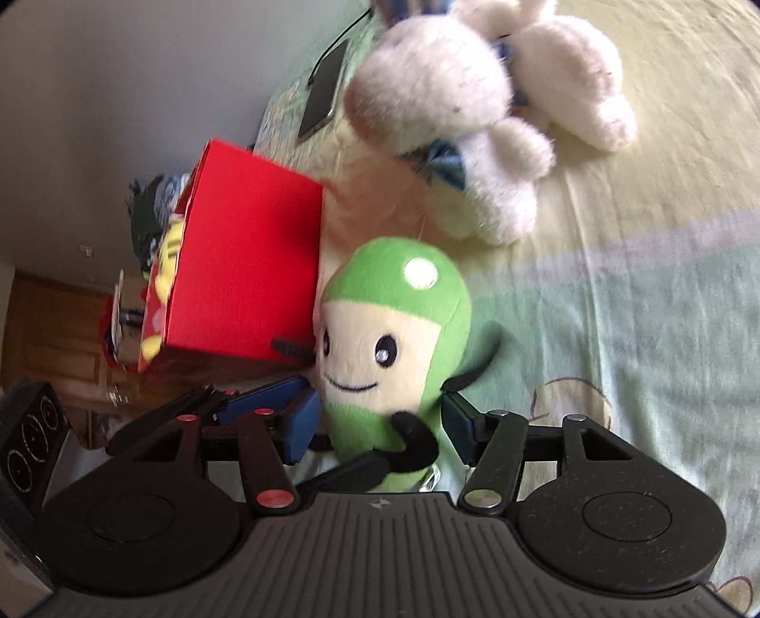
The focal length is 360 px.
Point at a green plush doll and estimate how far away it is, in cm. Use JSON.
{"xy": [394, 342], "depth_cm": 14.3}
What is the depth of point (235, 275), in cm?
26.6
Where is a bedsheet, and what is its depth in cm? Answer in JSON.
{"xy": [641, 295], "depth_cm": 12.6}
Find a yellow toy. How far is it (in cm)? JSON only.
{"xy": [166, 259], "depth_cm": 32.7}
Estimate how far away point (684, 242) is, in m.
0.11
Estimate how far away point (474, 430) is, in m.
0.10
